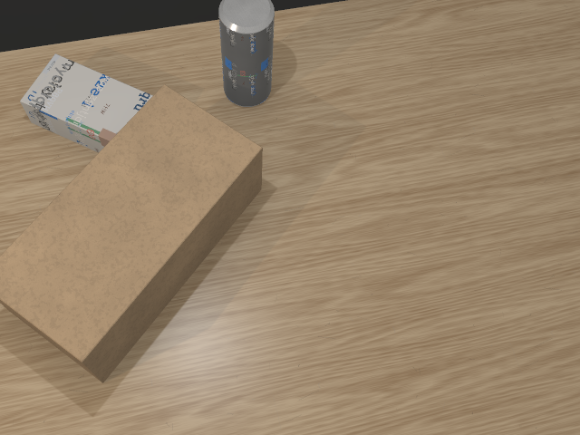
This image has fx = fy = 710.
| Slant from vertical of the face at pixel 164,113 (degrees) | 90 |
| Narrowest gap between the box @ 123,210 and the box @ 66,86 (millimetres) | 9 |
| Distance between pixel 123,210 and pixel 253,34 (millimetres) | 204 |
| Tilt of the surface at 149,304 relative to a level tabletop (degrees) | 90 |
